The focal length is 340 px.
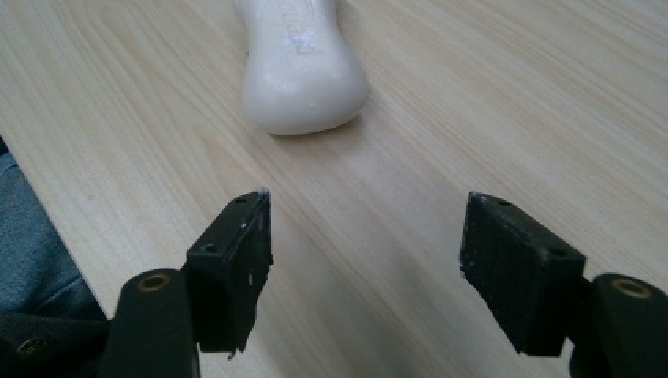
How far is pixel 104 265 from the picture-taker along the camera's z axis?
0.13 m

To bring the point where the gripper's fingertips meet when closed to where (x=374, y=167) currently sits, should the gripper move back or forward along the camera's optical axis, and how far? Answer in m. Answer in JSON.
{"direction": "forward", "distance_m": 0.035}

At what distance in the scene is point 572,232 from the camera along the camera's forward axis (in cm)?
13.6

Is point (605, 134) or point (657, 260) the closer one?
point (657, 260)

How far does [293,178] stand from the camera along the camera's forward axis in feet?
0.48

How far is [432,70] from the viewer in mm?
167

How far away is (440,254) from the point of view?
13.3 centimetres

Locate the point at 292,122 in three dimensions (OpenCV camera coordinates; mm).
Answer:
(-16, -26, 133)

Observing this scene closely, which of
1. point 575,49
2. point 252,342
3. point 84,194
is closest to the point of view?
point 252,342

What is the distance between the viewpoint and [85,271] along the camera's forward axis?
0.13m

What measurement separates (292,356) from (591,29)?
0.21 meters

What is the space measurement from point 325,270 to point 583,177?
0.381 ft

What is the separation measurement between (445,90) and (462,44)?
0.100 feet

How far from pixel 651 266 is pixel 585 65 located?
0.320 ft

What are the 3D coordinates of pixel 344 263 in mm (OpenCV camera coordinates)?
(4, 29, 132)

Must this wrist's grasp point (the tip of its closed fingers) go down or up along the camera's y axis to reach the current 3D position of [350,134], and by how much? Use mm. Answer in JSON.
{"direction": "up", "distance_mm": 31}

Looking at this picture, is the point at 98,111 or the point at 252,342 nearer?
the point at 252,342

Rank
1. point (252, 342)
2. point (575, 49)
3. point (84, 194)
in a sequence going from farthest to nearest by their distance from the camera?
point (575, 49)
point (84, 194)
point (252, 342)

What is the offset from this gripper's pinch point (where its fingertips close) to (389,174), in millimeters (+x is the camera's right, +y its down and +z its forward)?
(15, -13, 34)

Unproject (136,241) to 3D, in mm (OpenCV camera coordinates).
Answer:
(-78, 21, 136)

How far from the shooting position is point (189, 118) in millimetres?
157

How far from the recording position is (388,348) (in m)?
0.12

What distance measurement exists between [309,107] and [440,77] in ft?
0.24

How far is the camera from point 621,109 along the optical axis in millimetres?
157

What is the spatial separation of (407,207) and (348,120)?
4.3 centimetres

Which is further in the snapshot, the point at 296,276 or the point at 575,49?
the point at 575,49

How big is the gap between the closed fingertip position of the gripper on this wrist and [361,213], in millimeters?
27
